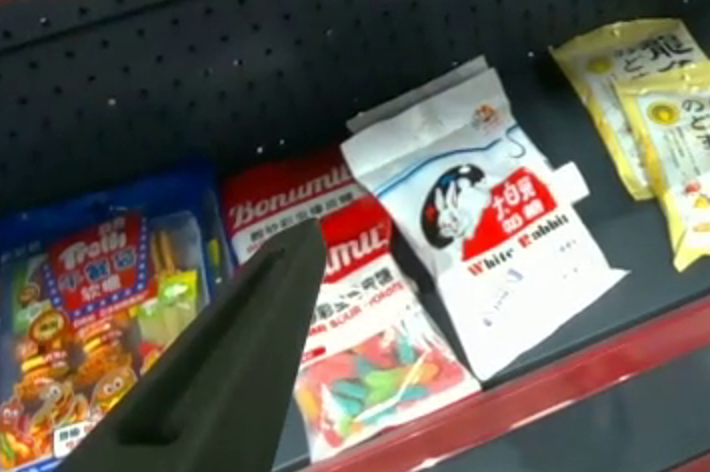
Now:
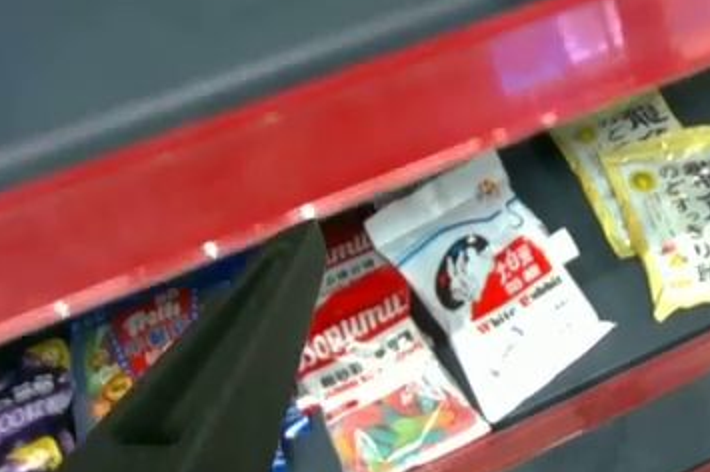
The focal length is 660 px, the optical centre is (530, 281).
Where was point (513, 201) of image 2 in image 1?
[514, 128]
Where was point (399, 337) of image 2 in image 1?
[376, 276]
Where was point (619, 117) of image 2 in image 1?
[636, 47]
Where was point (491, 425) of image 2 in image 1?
[481, 382]
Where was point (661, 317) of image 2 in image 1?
[681, 265]
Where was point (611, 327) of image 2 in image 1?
[623, 274]
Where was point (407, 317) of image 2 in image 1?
[386, 253]
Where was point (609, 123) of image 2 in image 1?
[625, 53]
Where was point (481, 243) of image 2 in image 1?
[475, 173]
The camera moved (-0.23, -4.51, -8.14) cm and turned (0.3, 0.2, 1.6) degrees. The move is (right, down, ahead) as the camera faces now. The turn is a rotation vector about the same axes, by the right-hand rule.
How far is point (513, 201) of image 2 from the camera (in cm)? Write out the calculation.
Same point in image 1: (514, 128)
Lens distortion: small
Without the rotation = (514, 128) rotated by (-0.3, -0.2, -1.6) degrees = (508, 132)
Parallax in y = 132 - 201 = -69 px
Pixels from centre = 132 - 281 = -149 px
Depth = (focal length · move down - pixels from centre · move ahead) / parallax = (660 · (-4.51) - (-149) · (-8.14)) / (-69) = (-2976.6 - 1212.86) / (-69) = -4189.46 / (-69) = 60.7 cm
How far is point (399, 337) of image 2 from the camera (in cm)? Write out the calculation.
Same point in image 1: (376, 276)
Lens distortion: small
Without the rotation = (376, 276) rotated by (-0.3, -0.2, -1.6) degrees = (374, 284)
Parallax in y = 284 - 337 = -53 px
Pixels from centre = 284 - 281 = 3 px
Depth = (focal length · move down - pixels from centre · move ahead) / parallax = (660 · (-4.51) - 3 · (-8.14)) / (-53) = (-2976.6 - (-24.42)) / (-53) = -2952.18 / (-53) = 55.7 cm
